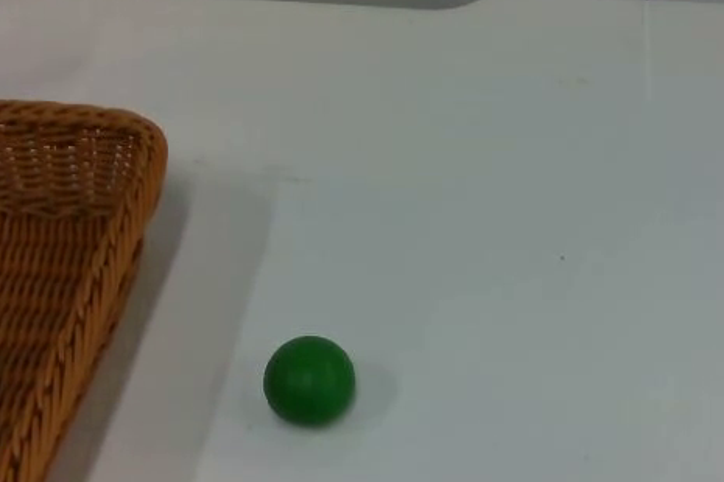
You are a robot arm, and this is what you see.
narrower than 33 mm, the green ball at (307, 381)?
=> No.
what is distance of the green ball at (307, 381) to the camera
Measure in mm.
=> 452 mm.
